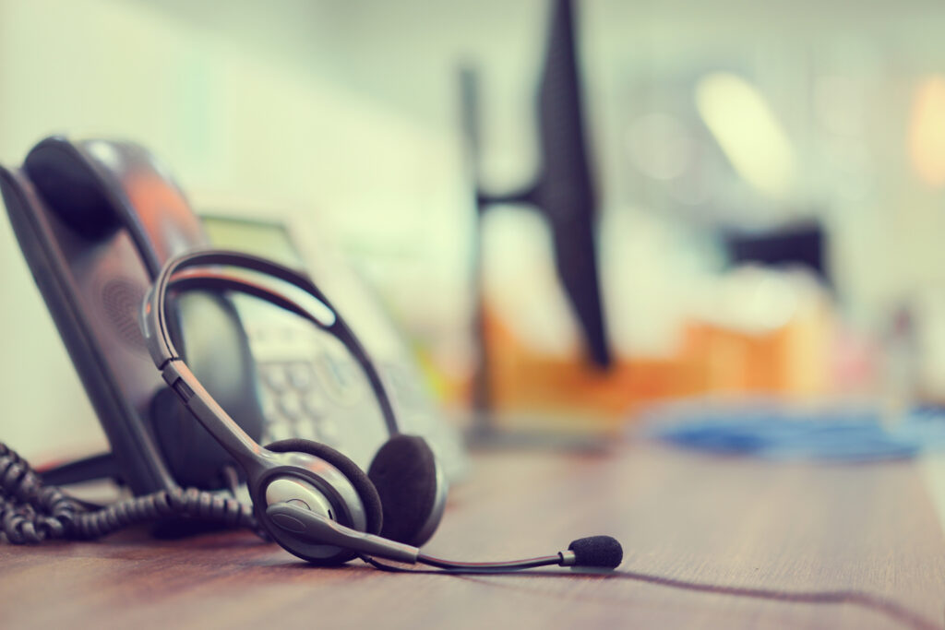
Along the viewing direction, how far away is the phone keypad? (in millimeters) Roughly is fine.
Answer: Roughly 692 mm
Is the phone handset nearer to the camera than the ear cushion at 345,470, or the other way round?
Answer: The ear cushion
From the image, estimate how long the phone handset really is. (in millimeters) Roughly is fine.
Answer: Roughly 180 mm
